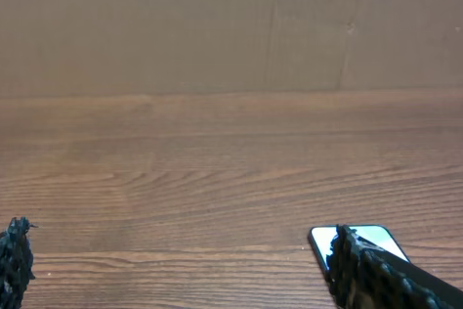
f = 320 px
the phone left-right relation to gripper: Right
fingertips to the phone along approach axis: 160 mm
